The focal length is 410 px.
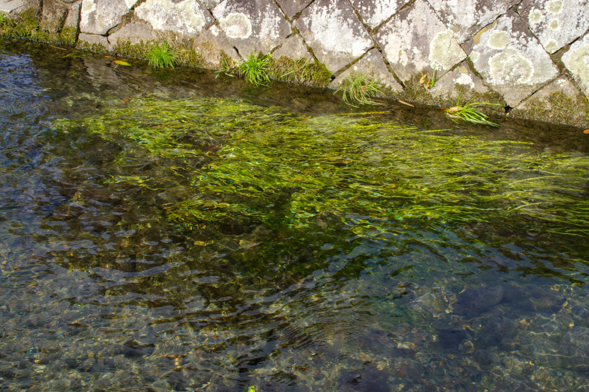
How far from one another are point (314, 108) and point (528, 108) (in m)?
2.23

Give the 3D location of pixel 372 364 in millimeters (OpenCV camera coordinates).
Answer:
(329, 710, 1724)

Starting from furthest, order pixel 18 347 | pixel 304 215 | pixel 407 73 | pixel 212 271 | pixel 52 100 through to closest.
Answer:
pixel 407 73 > pixel 52 100 > pixel 304 215 > pixel 212 271 > pixel 18 347

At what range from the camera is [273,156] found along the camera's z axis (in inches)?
122

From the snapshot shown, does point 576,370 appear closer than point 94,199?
Yes

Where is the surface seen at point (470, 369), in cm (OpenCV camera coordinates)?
(74, 73, 172)

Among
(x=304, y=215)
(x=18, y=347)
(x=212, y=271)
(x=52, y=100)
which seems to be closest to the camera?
(x=18, y=347)

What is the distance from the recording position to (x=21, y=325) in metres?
1.78

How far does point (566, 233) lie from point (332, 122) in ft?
6.84

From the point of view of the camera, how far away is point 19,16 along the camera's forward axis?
5.25 metres

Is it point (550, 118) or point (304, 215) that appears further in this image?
point (550, 118)

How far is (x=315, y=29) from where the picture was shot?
4.62 m

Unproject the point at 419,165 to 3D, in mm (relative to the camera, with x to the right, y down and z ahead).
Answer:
(944, -232, 3072)

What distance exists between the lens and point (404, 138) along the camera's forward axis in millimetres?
3535

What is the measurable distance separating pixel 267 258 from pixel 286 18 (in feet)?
11.2

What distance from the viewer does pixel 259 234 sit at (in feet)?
7.79

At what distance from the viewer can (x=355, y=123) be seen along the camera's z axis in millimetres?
3816

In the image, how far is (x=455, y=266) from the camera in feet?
7.23

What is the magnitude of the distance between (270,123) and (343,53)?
1.54m

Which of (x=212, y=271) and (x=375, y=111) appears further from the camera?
(x=375, y=111)

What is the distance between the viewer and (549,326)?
1920 millimetres

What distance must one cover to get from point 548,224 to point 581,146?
5.67 ft

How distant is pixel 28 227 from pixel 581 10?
4934 millimetres
